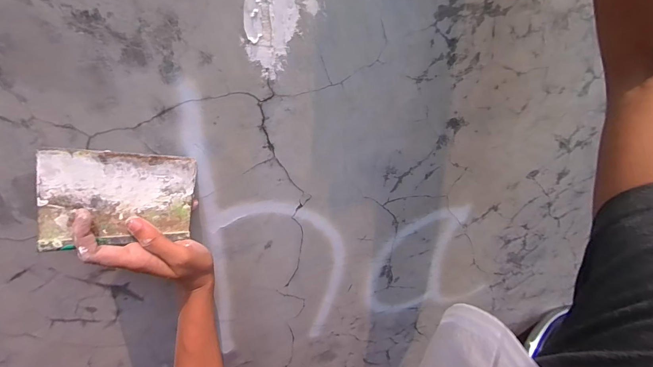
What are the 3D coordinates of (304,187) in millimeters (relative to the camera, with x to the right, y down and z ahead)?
(-25, 4, 365)

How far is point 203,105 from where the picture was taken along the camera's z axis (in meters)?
0.284

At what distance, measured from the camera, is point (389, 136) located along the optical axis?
13.97 inches

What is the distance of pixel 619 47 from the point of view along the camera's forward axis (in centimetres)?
24.6

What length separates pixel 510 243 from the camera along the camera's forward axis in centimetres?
54.3

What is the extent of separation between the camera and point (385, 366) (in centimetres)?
70.0

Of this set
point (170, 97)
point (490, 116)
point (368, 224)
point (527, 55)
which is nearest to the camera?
point (170, 97)

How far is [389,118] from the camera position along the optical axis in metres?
0.340

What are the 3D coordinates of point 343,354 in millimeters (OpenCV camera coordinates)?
(33, 338, 622)

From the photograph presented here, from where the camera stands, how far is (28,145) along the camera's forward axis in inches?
10.22

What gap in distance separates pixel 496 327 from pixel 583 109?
0.529m

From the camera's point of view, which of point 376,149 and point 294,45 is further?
point 376,149

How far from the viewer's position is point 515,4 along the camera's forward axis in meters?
0.300

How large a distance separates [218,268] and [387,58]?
312 millimetres

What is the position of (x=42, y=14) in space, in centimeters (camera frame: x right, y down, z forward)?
(-19.7, -11.7, 21.8)

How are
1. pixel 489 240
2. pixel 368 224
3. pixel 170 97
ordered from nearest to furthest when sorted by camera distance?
pixel 170 97 < pixel 368 224 < pixel 489 240

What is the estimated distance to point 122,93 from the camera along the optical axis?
0.260 metres

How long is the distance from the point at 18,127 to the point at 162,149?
103 millimetres

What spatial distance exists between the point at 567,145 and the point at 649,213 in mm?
275

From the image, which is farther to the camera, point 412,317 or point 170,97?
point 412,317

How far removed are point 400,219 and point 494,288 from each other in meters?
0.334

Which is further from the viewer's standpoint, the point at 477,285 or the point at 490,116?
the point at 477,285

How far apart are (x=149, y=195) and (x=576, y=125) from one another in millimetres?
510
